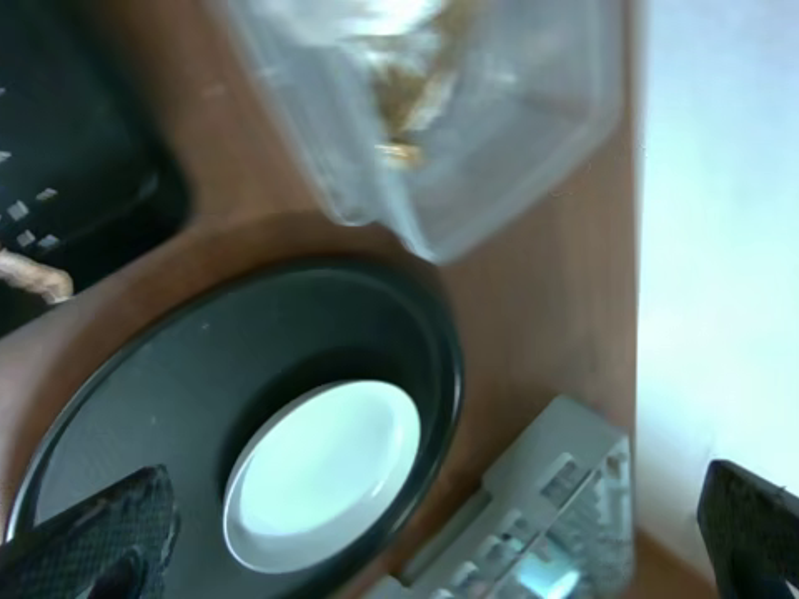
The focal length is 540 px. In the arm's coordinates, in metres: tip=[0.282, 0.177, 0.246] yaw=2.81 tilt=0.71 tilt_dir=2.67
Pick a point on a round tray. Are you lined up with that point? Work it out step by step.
Round tray: pixel (320, 323)
Going straight down, the gripper lands at: (100, 155)
Error right in the image ≈ 0.108 m
Error up in the image ≈ -0.147 m
Image right, in the arm's axes = (cos(yaw), sin(yaw)) = (cos(2.81), sin(2.81)) = (-0.946, 0.326)
Image up, in the arm's axes = (-sin(yaw), cos(yaw)) = (-0.326, -0.946)
Move = error right × image right + error up × image up = 0.108 × (-0.946, 0.326) + (-0.147) × (-0.326, -0.946) = (-0.054, 0.174) m
Goal = tip + move = (0.282, 0.177) + (-0.054, 0.174) = (0.228, 0.351) m
Length of the move = √((-0.054)² + 0.174²) = 0.182 m
Lined up (within 0.02 m)? 0.182 ≥ 0.02, so no
